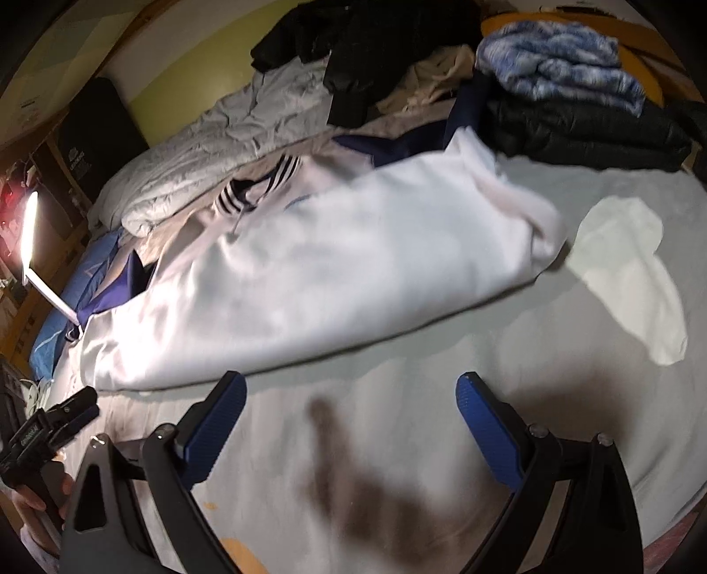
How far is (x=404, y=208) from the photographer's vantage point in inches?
6.89

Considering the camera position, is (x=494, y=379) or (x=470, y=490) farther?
(x=494, y=379)

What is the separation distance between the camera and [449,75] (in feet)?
1.464

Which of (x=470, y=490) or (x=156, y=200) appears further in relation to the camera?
(x=156, y=200)

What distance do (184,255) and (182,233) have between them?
81 mm

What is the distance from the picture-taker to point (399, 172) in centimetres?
19.5

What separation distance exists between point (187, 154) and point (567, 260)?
3.419 ft

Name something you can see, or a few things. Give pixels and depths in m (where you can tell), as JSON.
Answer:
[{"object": "blue-and-white fleece", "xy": [561, 62]}, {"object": "grey quilt", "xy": [212, 146], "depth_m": 0.730}, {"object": "blue pillow", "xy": [54, 328]}, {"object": "lit lamp", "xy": [29, 229]}]

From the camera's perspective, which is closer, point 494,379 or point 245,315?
point 494,379

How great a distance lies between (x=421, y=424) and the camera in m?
0.114

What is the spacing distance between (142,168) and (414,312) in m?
1.128

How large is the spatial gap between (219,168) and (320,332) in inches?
27.77

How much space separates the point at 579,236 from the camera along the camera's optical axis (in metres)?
0.130

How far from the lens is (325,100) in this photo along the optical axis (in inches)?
22.28

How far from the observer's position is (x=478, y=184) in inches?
6.05

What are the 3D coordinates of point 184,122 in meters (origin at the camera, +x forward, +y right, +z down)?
(0.796, -0.693, -0.733)

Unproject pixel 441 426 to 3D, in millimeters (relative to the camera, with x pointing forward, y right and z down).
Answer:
(109, 42, 59)

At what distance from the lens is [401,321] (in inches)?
5.68
